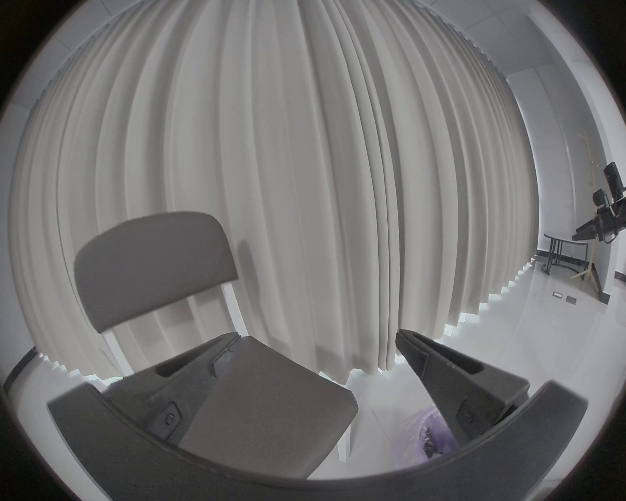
Question: Estimate the distance from the camera to the spot at column 411, row 347. Reply in plain English.
Answer: From the lens, the spot at column 411, row 347 is about 6.7 centimeters away.

Question: Let me know the depth of the spot at column 295, row 120. Reply in plain English.
Answer: The z-distance from the camera to the spot at column 295, row 120 is 45.9 centimeters.

Question: depth from camera for the spot at column 390, row 210
Reply in plain English.
Answer: The spot at column 390, row 210 has a depth from the camera of 52.2 centimeters.

Question: How much distance separates the camera from the spot at column 252, row 374? Reply in plain English.
Answer: From the viewpoint of this photo, the spot at column 252, row 374 is 30.5 centimeters away.

Question: Estimate how far from the lens the spot at column 185, row 334 is. Reply in plain English.
Answer: Seen from the camera, the spot at column 185, row 334 lies at a depth of 48.5 centimeters.

Question: Which is the closer of the two, the spot at column 328, row 266 or the spot at column 319, row 360? Reply in plain English.
Answer: When the spot at column 328, row 266 and the spot at column 319, row 360 are compared by distance to the camera, the closer is the spot at column 328, row 266.

Question: Tell me the distance between the spot at column 319, row 360 and the spot at column 328, row 266. Reply in plain English.
Answer: The distance of the spot at column 319, row 360 from the spot at column 328, row 266 is about 46.9 centimeters.

Question: What's the as-the-crow-flies distance from the spot at column 295, row 120 to the spot at column 390, row 210? Reply in plain English.
Answer: Straight-line distance, the spot at column 295, row 120 to the spot at column 390, row 210: 43.2 centimeters.

